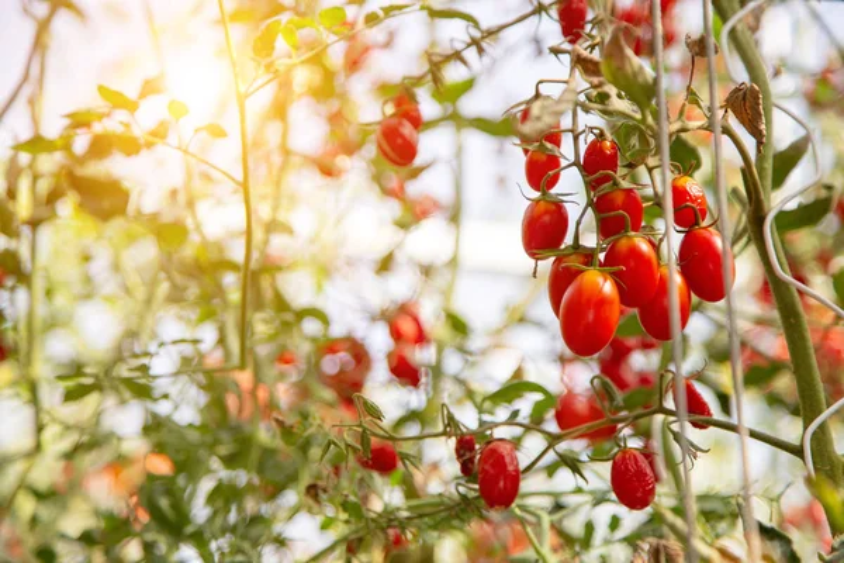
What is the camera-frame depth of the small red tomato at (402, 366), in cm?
132.9
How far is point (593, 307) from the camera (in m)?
0.889
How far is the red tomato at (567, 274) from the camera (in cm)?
92.5
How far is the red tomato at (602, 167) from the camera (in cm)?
90.5
